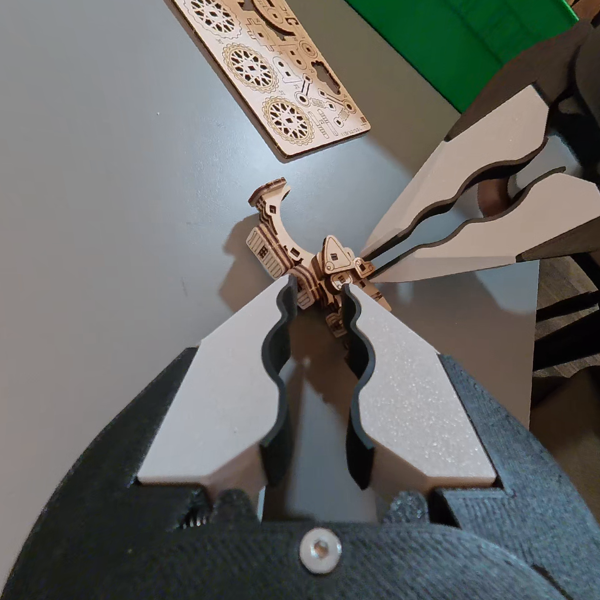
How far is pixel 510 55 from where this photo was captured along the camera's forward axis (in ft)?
0.938

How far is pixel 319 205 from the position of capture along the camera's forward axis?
0.202m

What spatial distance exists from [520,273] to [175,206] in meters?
0.284

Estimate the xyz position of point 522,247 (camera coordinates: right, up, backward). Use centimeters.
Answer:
(9.7, 2.2, -14.2)

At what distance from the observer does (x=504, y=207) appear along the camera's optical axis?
19.6cm

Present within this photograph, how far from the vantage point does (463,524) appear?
0.053 m

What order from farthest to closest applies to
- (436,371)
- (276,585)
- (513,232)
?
(513,232)
(436,371)
(276,585)

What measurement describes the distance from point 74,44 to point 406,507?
0.217 m

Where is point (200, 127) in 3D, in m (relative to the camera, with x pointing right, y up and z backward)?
(-0.049, 0.086, -0.182)

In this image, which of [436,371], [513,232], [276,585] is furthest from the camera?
[513,232]

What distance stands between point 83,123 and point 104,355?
9.8 centimetres

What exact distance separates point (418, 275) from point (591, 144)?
0.091 metres

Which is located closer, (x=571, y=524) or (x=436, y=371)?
(x=571, y=524)

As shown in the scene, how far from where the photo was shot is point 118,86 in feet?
0.551

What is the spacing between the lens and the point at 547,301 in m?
1.613

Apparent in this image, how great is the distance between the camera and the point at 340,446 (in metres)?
0.153

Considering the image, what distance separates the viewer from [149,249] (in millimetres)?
147

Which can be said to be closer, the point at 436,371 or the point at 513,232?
the point at 436,371

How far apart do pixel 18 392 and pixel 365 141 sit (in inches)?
9.32

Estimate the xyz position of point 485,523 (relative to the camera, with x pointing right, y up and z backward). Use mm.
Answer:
(31, -37, -53)

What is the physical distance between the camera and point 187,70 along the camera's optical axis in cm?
19.1

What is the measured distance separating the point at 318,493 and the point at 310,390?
43 millimetres
